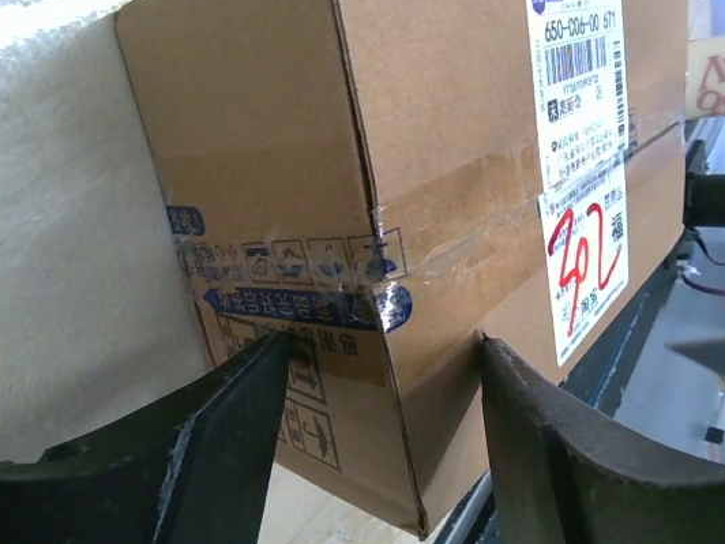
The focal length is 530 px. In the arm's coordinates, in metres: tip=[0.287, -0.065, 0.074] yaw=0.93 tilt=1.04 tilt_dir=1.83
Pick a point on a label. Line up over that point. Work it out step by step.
Label: at (573, 4)
Where the gripper would land: (381, 348)
Offset right in the image ≈ 0.059 m
Offset up in the image ≈ 0.103 m
Image right, in the arm's axes = (cos(yaw), sin(yaw)) = (cos(0.93), sin(0.93)) = (0.598, 0.802)
Image up, in the arm's axes = (-sin(yaw), cos(yaw)) = (-0.802, 0.598)
Move = offset right × image right + offset up × image up = 0.059 × (0.598, 0.802) + 0.103 × (-0.802, 0.598) = (-0.047, 0.109) m
New position = tip + move = (0.287, -0.065) + (-0.047, 0.109) = (0.240, 0.044) m
Length of the move = √((-0.047)² + 0.109²) = 0.119 m
Already lined up (within 0.02 m)? 0.119 ≥ 0.02, so no
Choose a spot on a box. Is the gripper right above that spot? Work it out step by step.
Box: at (334, 86)
Where the gripper would land: (381, 348)
Offset right in the image ≈ -0.034 m
Offset up in the image ≈ 0.062 m
Image right, in the arm's axes = (cos(yaw), sin(yaw)) = (cos(0.93), sin(0.93)) = (0.598, 0.802)
Image up, in the arm's axes = (-sin(yaw), cos(yaw)) = (-0.802, 0.598)
Move = offset right × image right + offset up × image up = -0.034 × (0.598, 0.802) + 0.062 × (-0.802, 0.598) = (-0.070, 0.010) m
New position = tip + move = (0.287, -0.065) + (-0.070, 0.010) = (0.217, -0.055) m
Length of the move = √((-0.070)² + 0.010²) = 0.071 m
Lined up (within 0.02 m)? 0.071 ≥ 0.02, so no
